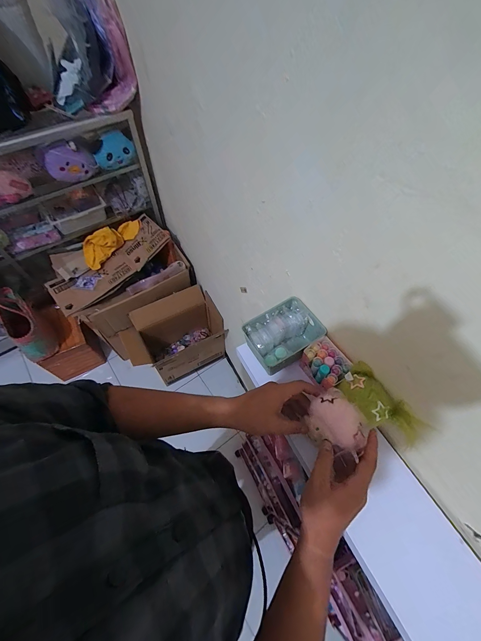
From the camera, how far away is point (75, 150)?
1.002 meters

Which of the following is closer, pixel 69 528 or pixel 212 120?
pixel 69 528

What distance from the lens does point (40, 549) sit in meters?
0.188

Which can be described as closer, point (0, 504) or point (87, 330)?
point (0, 504)

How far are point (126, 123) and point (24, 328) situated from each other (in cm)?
97.0

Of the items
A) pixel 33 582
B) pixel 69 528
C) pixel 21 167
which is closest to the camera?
pixel 33 582

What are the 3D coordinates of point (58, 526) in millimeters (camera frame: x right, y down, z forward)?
(-138, 156, 204)

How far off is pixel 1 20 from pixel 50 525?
3.939 ft

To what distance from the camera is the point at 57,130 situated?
0.921 meters

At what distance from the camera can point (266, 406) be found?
1.439ft

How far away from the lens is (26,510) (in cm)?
20.0

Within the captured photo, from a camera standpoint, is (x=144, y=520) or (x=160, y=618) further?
(x=144, y=520)

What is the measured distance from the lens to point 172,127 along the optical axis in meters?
1.103

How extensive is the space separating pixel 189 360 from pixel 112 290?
50.1cm

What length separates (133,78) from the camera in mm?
969

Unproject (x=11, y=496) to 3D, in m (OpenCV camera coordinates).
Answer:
(-0.170, 0.131, 0.201)

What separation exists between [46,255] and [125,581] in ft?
4.717

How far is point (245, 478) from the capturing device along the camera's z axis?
4.413 ft

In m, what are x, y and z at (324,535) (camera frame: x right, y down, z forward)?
(0.114, 0.290, 0.365)

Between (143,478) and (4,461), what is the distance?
140 mm

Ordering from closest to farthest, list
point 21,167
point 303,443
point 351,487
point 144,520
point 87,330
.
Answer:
point 144,520
point 351,487
point 303,443
point 21,167
point 87,330

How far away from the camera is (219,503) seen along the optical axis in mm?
393

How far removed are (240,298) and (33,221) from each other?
1091mm
